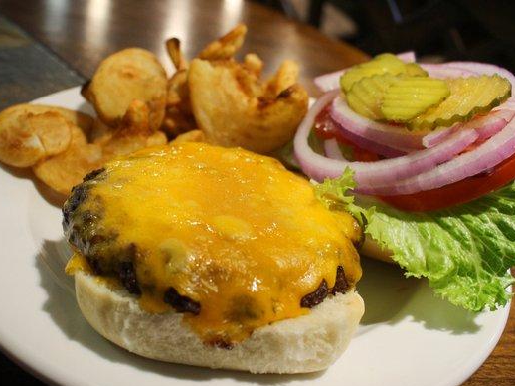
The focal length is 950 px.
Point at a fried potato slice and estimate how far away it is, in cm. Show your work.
Pixel: (246, 104)
Opposite edges: (189, 90), (301, 119)
Size in the image = √((301 − 189)² + (119 − 90)²) = 116 px
Actual size ≈ 5.5 cm
Distance = focal length × actual size ÷ size in the image = 950 × 5.5 ÷ 116 = 45.0 cm
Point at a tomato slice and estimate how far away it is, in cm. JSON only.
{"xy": [477, 180], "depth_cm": 39.8}
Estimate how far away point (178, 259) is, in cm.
32.5
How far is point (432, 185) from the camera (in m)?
0.394
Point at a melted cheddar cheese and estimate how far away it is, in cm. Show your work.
Pixel: (223, 235)
Opposite edges: (89, 189), (358, 279)
Size in the image = √((358 − 89)² + (279 − 189)²) = 284 px
Actual size ≈ 10.1 cm
Distance = focal length × actual size ÷ size in the image = 950 × 10.1 ÷ 284 = 33.8 cm
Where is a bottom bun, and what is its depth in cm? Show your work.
Pixel: (246, 355)
Opposite edges: (86, 319), (347, 343)
Size in the image = √((347 − 86)² + (343 − 319)²) = 262 px
Actual size ≈ 9.1 cm
Distance = focal length × actual size ÷ size in the image = 950 × 9.1 ÷ 262 = 33.0 cm
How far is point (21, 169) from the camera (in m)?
0.419
